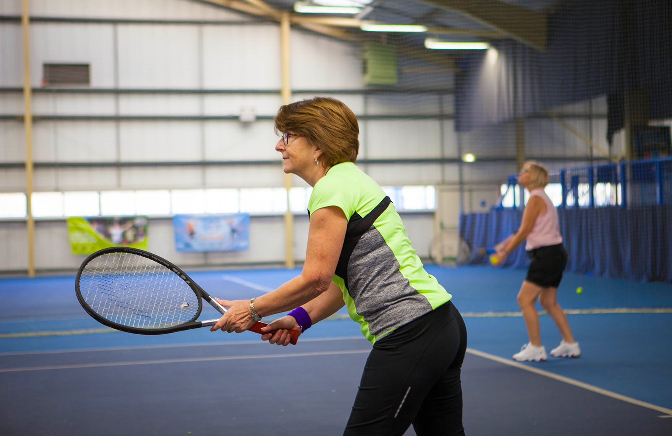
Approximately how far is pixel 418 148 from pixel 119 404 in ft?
57.7

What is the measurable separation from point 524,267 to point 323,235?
1619 centimetres

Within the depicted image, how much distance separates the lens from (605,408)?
400 cm

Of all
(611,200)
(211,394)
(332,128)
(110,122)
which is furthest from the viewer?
(110,122)

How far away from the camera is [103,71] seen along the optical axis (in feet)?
63.3

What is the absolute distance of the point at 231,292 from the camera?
12.6 metres

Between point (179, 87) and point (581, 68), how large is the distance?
1140 cm

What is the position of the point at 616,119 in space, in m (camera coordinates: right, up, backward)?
(5.95, 2.08, -14.27)

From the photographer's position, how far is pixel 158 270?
2.91 meters

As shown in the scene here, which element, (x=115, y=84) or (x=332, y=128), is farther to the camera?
(x=115, y=84)

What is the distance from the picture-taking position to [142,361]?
5.80 meters

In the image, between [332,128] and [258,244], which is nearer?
[332,128]

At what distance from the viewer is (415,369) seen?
1.88 m

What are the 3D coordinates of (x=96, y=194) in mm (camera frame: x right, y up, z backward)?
(-6856, 668, -19297)

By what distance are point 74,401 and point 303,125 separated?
3243 mm

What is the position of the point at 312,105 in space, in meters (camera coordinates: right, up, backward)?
(-0.07, 0.33, -1.97)

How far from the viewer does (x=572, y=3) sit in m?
13.5

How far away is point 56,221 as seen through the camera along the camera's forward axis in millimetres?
19047

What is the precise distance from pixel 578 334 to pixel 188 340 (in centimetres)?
398

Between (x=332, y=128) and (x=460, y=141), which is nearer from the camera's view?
(x=332, y=128)

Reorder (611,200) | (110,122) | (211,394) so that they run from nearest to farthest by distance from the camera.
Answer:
(211,394) < (611,200) < (110,122)

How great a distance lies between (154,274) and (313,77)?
709 inches

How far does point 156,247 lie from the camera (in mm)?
19703
